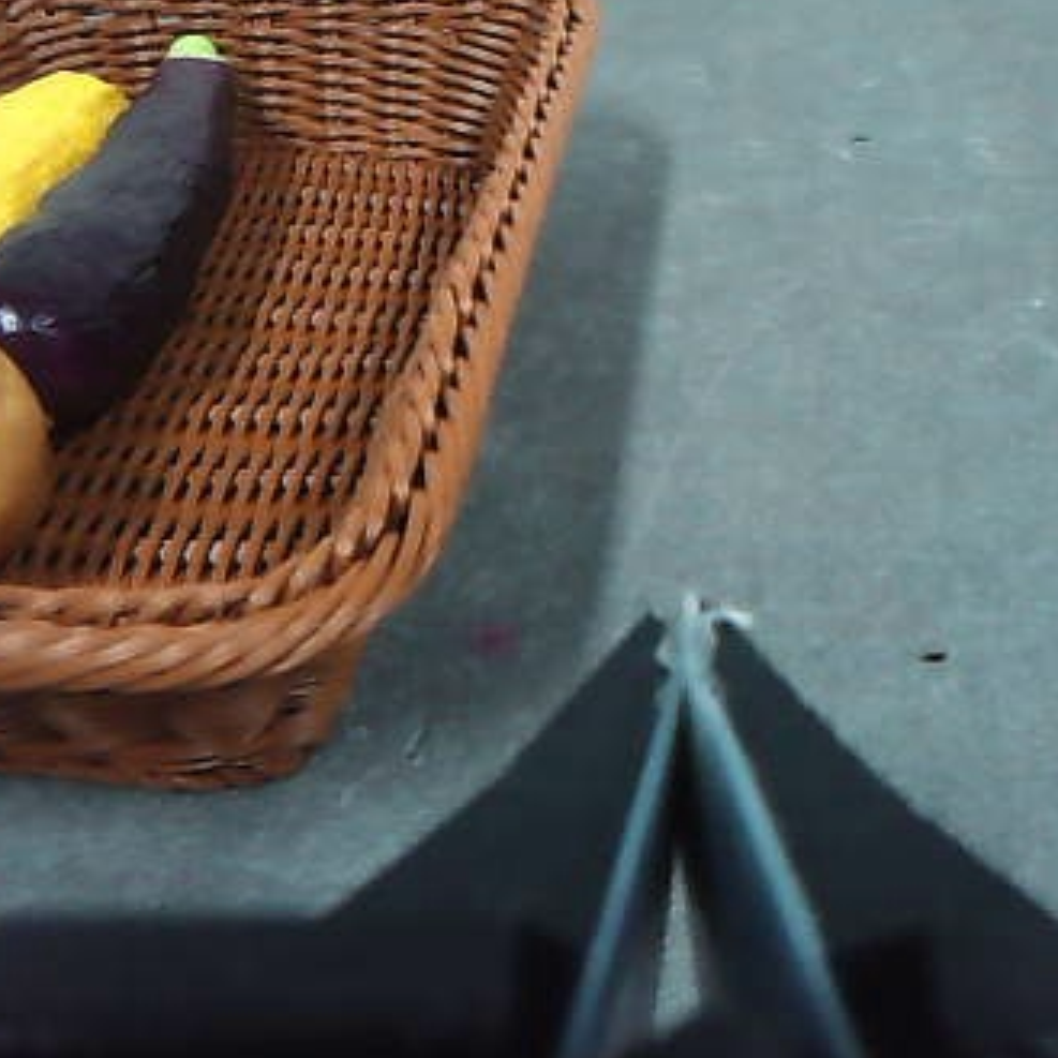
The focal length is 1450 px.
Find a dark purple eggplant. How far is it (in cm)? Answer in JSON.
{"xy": [85, 287], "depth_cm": 30.9}
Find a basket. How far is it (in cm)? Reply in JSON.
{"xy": [249, 512], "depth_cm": 30.7}
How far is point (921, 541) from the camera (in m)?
0.324
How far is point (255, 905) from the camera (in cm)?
24.4
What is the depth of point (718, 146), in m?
0.490
